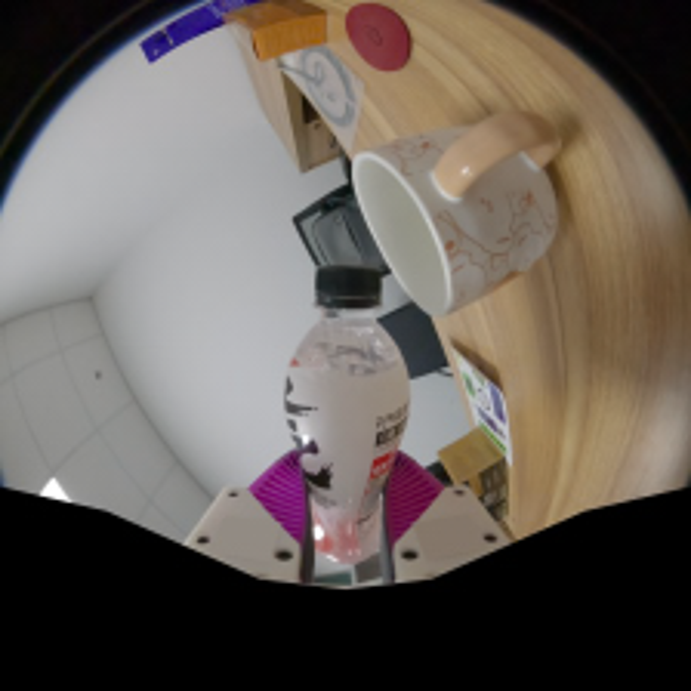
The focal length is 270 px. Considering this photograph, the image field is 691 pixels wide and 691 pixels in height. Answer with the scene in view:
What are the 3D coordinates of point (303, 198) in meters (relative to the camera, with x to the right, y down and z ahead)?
(-0.239, -0.825, 1.361)

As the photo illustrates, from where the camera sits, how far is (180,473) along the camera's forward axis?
1672 millimetres

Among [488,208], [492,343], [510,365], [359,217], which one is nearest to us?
[488,208]

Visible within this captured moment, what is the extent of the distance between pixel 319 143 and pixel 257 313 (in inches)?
39.68

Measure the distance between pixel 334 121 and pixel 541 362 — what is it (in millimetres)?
415

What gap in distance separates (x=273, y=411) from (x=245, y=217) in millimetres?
1221

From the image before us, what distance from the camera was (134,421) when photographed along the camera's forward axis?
1.471 m

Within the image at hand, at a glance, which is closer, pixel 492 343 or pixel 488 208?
pixel 488 208

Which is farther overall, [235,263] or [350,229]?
[235,263]

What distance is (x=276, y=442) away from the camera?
68.54 inches

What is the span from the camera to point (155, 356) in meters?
1.540

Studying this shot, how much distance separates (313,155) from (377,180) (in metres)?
1.004

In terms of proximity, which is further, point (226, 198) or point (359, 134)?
point (226, 198)

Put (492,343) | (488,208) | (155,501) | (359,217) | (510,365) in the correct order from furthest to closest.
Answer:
(155,501), (359,217), (492,343), (510,365), (488,208)

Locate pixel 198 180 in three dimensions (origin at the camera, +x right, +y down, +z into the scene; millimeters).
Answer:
(-884, -987, 1210)

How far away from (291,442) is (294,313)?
88.6cm

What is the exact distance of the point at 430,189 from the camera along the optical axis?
0.075 m

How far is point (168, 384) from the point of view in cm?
159.5

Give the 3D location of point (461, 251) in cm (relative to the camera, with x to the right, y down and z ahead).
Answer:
(4.0, -3.2, 8.3)

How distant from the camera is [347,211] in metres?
0.898

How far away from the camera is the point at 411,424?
1751mm

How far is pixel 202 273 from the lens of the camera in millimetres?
1428
